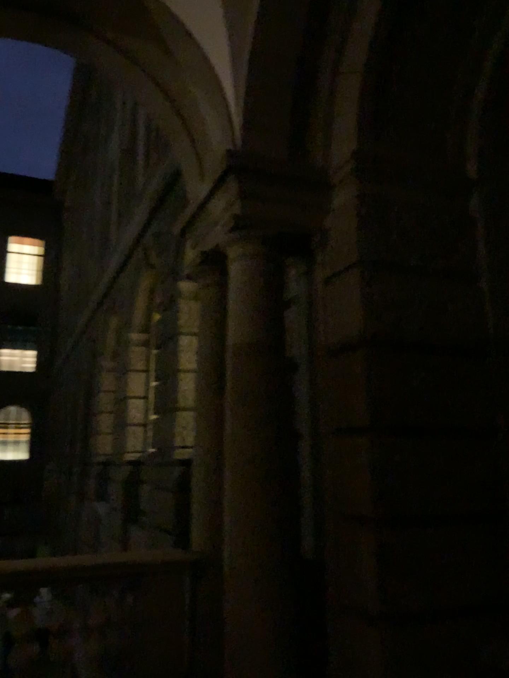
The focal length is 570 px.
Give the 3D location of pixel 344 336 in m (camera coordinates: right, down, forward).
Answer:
(0.57, 0.03, 3.57)

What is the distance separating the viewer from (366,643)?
3.08 meters

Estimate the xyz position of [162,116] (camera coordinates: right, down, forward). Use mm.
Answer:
(-758, -1781, 4695)

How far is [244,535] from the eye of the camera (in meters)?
3.27

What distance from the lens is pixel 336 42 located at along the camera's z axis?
12.9 feet

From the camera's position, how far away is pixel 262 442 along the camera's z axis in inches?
134

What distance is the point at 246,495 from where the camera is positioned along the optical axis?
3.31 meters

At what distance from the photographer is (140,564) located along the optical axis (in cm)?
363

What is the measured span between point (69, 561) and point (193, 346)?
169 cm

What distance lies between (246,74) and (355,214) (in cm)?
119

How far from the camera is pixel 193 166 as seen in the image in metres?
4.47

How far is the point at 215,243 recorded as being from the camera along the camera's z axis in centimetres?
418

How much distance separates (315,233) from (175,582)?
99.3 inches

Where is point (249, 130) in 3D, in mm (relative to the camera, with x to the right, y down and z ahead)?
(-28, -1348, 3787)

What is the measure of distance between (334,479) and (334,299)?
1.14 metres

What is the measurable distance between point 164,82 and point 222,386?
241cm

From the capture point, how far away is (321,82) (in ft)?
13.0
